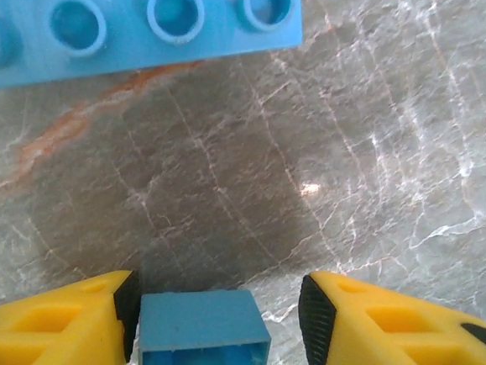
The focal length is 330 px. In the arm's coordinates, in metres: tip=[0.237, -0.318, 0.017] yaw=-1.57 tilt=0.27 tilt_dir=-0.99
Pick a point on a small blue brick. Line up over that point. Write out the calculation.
Small blue brick: at (202, 325)
Going straight down, the gripper lands at: (216, 274)
Gap right in the picture ≈ -0.007 m
Gap up in the picture ≈ -0.004 m
Picture right, in the arm's axes = (cos(yaw), sin(yaw)) = (cos(-1.57), sin(-1.57)) = (0.001, -1.000)
Picture up, in the arm's axes = (-sin(yaw), cos(yaw)) = (1.000, 0.001)
Move = gap right × picture right + gap up × picture up = -0.007 × (0.001, -1.000) + (-0.004) × (1.000, 0.001) = (-0.004, 0.007) m
Goal = tip + move = (0.237, -0.318) + (-0.004, 0.007) = (0.233, -0.311) m
Length of the move = √((-0.004)² + 0.007²) = 0.008 m
Lined up already (within 0.02 m)? 0.008 < 0.02, so yes
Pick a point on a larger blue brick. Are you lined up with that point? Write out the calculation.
Larger blue brick: at (120, 37)
Going straight down, the gripper lands at: (216, 274)
Gap right in the picture ≈ -0.020 m
Gap up in the picture ≈ 0.065 m
Picture right, in the arm's axes = (cos(yaw), sin(yaw)) = (cos(-1.57), sin(-1.57)) = (0.001, -1.000)
Picture up, in the arm's axes = (-sin(yaw), cos(yaw)) = (1.000, 0.001)
Move = gap right × picture right + gap up × picture up = -0.020 × (0.001, -1.000) + 0.065 × (1.000, 0.001) = (0.065, 0.020) m
Goal = tip + move = (0.237, -0.318) + (0.065, 0.020) = (0.302, -0.298) m
Length of the move = √(0.065² + 0.020²) = 0.068 m
Lined up (within 0.02 m)? 0.068 ≥ 0.02, so no
